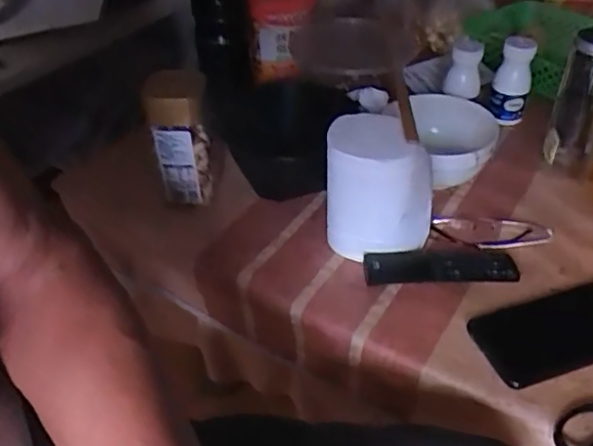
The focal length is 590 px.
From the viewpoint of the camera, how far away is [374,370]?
1.804 ft

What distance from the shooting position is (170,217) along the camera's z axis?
64.9 cm

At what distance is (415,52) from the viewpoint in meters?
1.003

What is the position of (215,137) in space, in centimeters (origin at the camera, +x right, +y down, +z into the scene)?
(-9.3, -9.8, 67.9)

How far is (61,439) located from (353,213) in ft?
1.110

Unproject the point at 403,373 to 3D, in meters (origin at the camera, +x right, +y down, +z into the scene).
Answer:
(0.095, 0.134, 0.528)

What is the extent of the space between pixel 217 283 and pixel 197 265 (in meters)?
0.030

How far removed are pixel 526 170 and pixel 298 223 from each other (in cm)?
29.1

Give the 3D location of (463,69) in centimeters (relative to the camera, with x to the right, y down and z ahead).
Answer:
(20.8, -19.1, 73.7)

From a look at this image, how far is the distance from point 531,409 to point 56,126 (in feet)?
2.644

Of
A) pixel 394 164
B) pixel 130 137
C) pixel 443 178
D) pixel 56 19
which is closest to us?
pixel 394 164

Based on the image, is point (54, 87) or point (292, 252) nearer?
point (292, 252)

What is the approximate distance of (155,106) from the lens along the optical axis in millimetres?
605

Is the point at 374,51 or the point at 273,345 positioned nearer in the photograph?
the point at 273,345

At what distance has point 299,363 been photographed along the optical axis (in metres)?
0.629

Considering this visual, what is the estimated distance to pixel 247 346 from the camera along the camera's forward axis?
2.177 feet

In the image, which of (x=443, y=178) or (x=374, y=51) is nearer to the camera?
(x=443, y=178)

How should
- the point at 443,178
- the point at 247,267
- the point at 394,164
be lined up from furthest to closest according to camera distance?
the point at 443,178 → the point at 247,267 → the point at 394,164

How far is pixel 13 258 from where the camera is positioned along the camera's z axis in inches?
13.23

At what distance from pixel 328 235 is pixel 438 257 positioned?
11.3 centimetres

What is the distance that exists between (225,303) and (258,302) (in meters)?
0.057

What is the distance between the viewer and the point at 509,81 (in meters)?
0.766

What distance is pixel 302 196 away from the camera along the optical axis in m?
0.674
